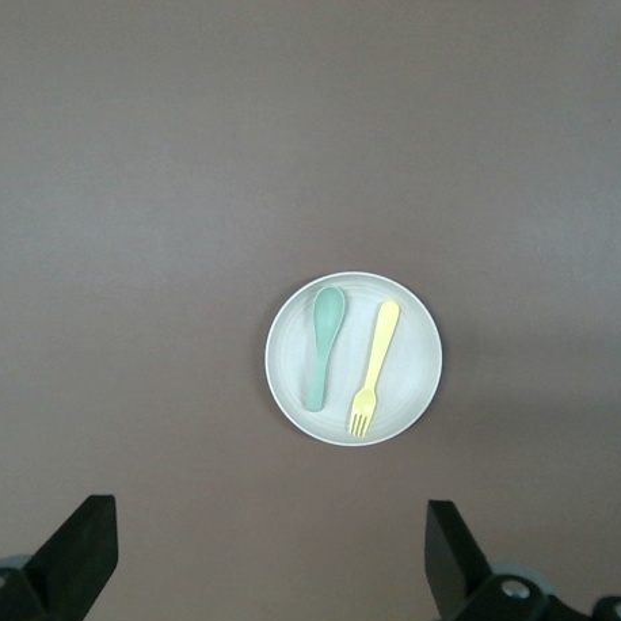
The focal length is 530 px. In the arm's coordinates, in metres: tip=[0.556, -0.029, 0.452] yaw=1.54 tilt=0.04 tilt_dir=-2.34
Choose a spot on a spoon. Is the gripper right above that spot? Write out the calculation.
Spoon: pixel (330, 305)
Going straight down, the gripper lands at: (307, 360)
Offset right in the picture ≈ 0.026 m
Offset up in the picture ≈ 0.063 m
Picture right, in the arm's axes = (cos(yaw), sin(yaw)) = (cos(1.54), sin(1.54)) = (0.031, 1.000)
Picture up, in the arm's axes = (-sin(yaw), cos(yaw)) = (-1.000, 0.031)
Move = offset right · picture right + offset up · picture up = 0.026 · (0.031, 1.000) + 0.063 · (-1.000, 0.031) = (-0.062, 0.028) m
Goal = tip + move = (0.556, -0.029) + (-0.062, 0.028) = (0.494, -0.001) m
Distance to move = √((-0.062)² + 0.028²) = 0.068 m
Lined up (within 0.02 m)? 0.068 ≥ 0.02, so no
